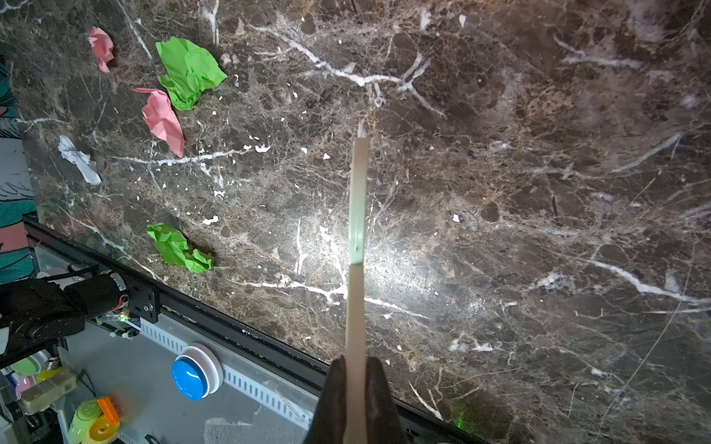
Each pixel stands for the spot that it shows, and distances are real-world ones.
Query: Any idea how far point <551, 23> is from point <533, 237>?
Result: roughly 15.8 centimetres
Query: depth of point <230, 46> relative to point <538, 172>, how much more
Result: 7.3 centimetres, approximately.
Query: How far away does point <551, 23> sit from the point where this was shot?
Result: About 19.0 centimetres from the camera.
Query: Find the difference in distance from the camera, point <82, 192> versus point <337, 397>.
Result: Looks like 37.9 centimetres.
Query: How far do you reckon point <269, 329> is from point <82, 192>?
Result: Roughly 42.7 centimetres.
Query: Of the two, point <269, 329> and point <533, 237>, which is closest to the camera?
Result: The closer one is point <533, 237>.
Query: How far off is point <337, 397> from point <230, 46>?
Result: Looks like 35.2 centimetres.
